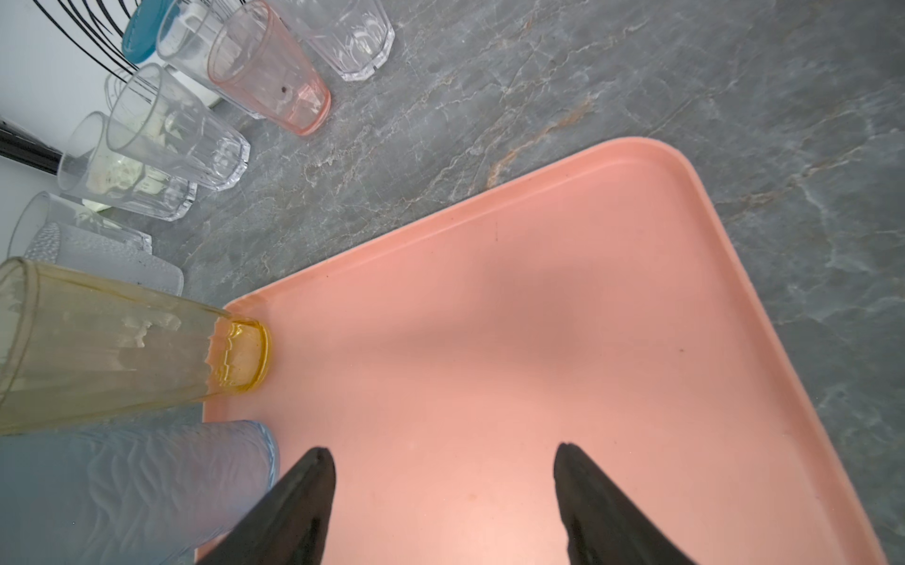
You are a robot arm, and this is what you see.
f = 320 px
In the photo, the salmon-pink plastic tray @ (557, 312) is found to the right of the gripper.
Counting only the direction the gripper points, the salmon-pink plastic tray @ (557, 312) is ahead of the jaw tips by 9cm.
